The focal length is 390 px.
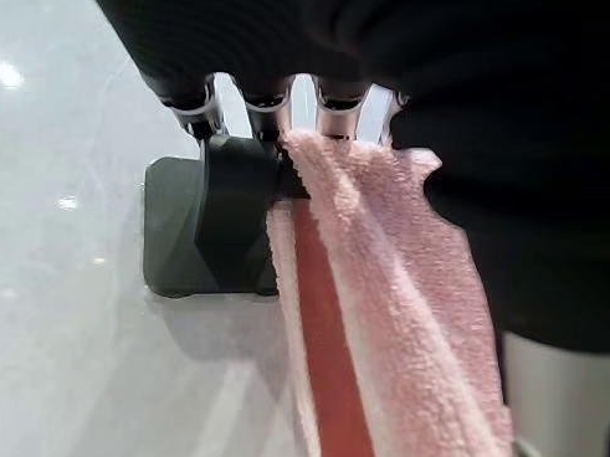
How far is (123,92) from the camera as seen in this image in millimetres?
239

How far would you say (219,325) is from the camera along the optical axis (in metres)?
0.20

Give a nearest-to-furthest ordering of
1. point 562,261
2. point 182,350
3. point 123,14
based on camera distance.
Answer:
1. point 562,261
2. point 123,14
3. point 182,350

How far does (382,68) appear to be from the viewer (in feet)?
0.20

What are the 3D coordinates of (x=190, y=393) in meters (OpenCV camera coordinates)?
(-0.053, 0.077, 0.180)

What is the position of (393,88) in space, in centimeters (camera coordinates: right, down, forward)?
(1.5, -2.3, 6.7)

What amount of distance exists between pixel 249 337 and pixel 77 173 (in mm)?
124

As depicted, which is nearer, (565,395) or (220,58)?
(565,395)

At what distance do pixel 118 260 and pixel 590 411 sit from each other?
19.5 centimetres

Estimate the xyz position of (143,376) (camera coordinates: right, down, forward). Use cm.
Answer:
(-7.4, 6.9, 17.8)

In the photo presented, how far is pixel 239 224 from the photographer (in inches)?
7.11

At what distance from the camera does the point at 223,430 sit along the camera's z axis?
0.579 ft

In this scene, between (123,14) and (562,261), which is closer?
(562,261)

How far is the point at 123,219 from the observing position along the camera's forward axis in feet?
0.68

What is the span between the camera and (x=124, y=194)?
213 mm

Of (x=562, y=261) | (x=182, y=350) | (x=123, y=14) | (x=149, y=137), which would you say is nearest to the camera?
(x=562, y=261)

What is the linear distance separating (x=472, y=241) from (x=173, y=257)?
0.16 m

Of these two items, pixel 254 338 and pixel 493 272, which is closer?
pixel 493 272

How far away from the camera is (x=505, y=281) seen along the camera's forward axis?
60mm

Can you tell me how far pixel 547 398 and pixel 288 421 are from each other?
0.14 metres

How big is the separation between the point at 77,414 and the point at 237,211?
111mm

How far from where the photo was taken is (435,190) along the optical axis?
2.64 inches

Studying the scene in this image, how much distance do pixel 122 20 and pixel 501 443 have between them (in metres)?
0.18
